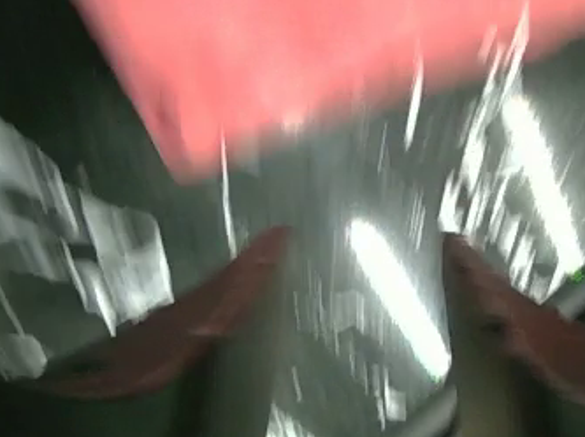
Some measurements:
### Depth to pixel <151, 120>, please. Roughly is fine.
~19 centimeters

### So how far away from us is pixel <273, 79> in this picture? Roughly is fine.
~20 centimeters

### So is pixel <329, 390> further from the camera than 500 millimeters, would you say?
no

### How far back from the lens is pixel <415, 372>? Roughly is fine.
~29 centimeters

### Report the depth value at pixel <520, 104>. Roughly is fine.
~25 centimeters

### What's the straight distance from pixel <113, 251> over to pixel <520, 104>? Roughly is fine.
~15 centimeters

